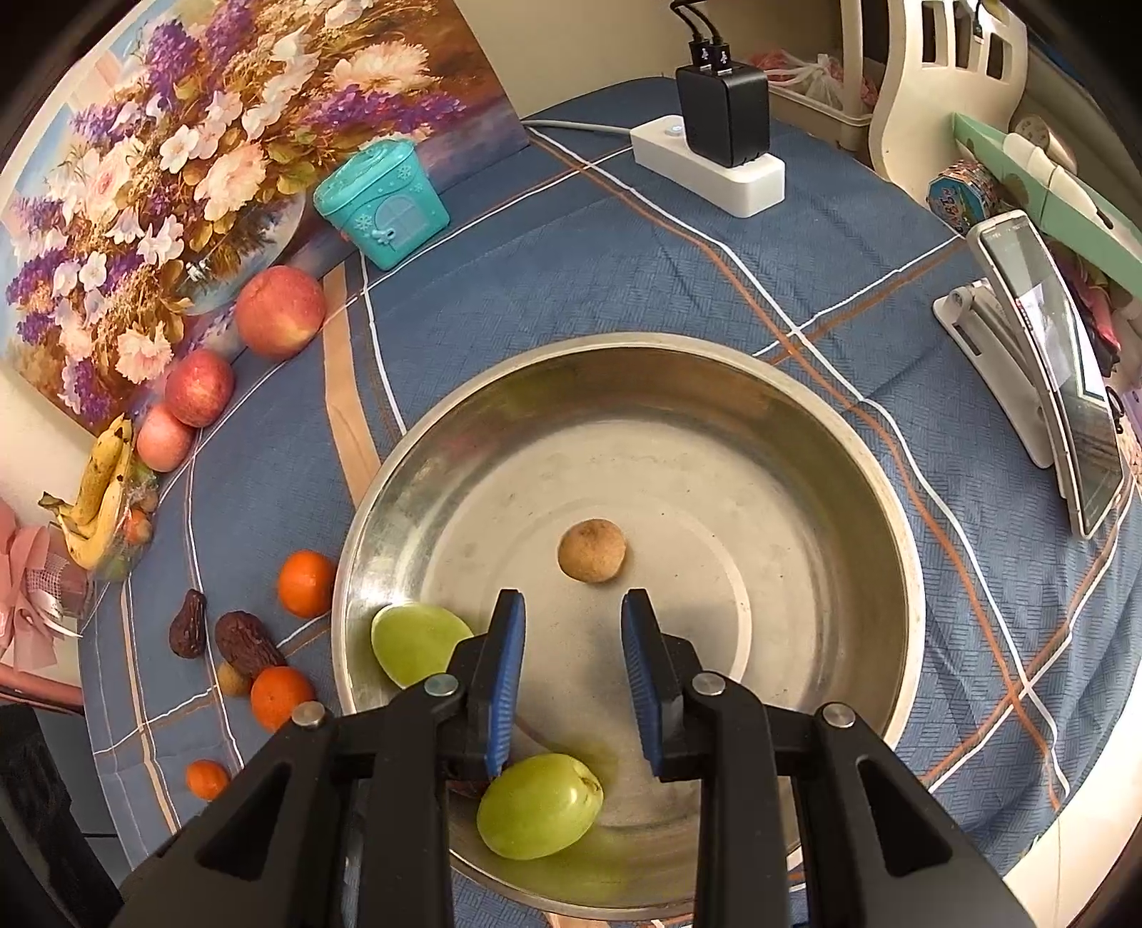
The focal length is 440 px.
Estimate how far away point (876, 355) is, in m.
0.168
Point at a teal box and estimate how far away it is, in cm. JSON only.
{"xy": [382, 201], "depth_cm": 24.1}
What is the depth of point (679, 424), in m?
0.180
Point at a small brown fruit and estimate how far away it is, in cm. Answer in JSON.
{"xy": [592, 549], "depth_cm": 15.8}
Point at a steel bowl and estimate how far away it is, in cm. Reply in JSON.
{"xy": [767, 530], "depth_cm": 16.1}
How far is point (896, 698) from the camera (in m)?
0.102
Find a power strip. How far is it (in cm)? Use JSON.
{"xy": [751, 188], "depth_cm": 19.9}
